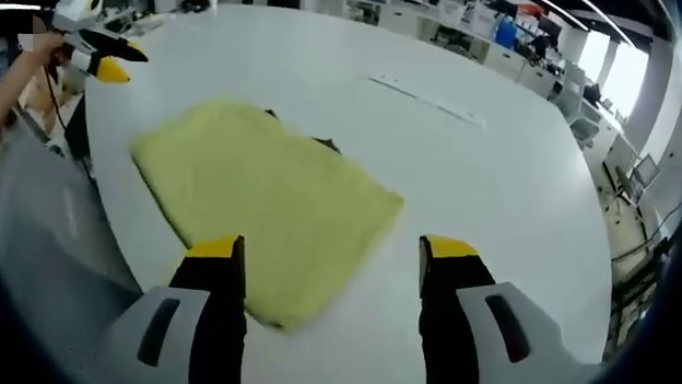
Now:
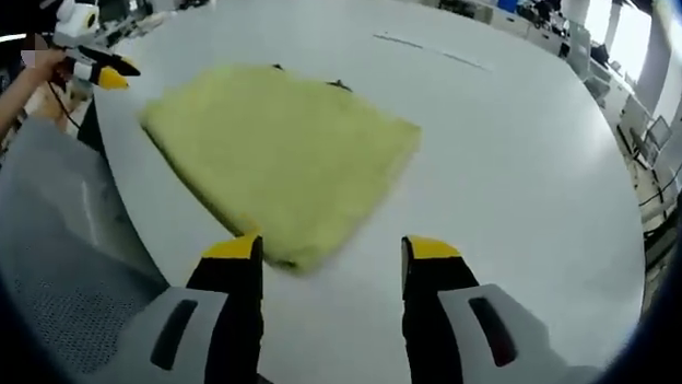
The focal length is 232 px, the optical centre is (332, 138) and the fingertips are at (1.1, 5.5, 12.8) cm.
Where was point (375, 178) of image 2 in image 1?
[357, 248]
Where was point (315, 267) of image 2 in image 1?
[298, 328]
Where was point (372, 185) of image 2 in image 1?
[353, 254]
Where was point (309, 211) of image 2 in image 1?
[294, 278]
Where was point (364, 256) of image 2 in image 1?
[342, 319]
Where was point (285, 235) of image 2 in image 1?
[270, 296]
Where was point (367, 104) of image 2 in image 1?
[354, 170]
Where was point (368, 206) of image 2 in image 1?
[349, 274]
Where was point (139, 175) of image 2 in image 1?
[129, 210]
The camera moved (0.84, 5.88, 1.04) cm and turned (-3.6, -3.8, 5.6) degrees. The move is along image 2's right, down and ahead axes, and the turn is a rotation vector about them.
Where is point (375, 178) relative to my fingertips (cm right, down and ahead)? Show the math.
Match in image 1: (357, 248)
Lens distortion: too large to triangulate
Depth by eye ≈ 20.1 cm
Right of the camera ≈ 3.8 cm
Down from the camera ≈ 3.6 cm
From the fingertips = (right, down, depth) - fingertips = (3.8, 3.6, 20.1) - (1.1, 5.5, 12.8) = (2.7, -1.9, 7.3) cm
If I closed now, would that point be between the fingertips? no
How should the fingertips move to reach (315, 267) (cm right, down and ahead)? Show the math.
Match in image 1: (298, 328)
Lens distortion: too large to triangulate
Depth by eye ≈ 15.0 cm
Right of the camera ≈ -1.3 cm
Down from the camera ≈ 9.4 cm
From the fingertips = (right, down, depth) - fingertips = (-1.3, 9.4, 15.0) - (1.1, 5.5, 12.8) = (-2.4, 3.9, 2.2) cm
If I closed now, would that point be between the fingertips? no
